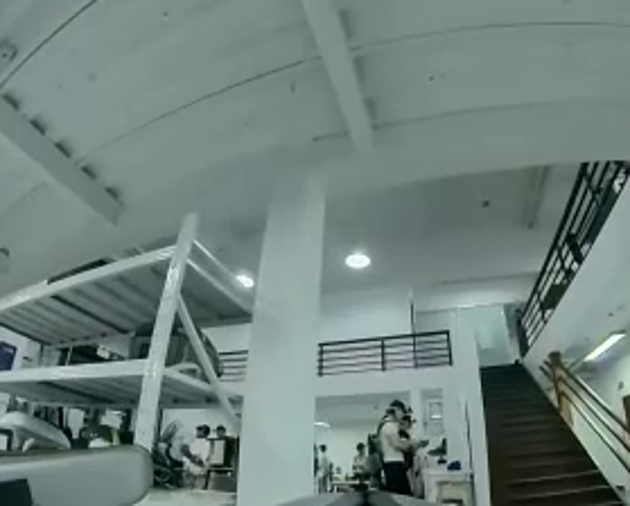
Are the camera and the spot at (231, 156) less than 470 cm apart? Answer yes or no.
Yes.
What distance is the spot at (89, 308) from the camera at? [centimeters] No need to be exact.
Its depth is about 162 cm.
Could you estimate how far the spot at (371, 19) is from the camera? [centimeters] No need to be exact.
The depth is 144 cm.
distance from camera to the spot at (177, 136)? [centimeters] No need to be exact.
Roughly 206 cm.
Tell me the distance between the camera and the spot at (272, 278). [centimeters] No need to be exact.
Estimated at 157 cm.
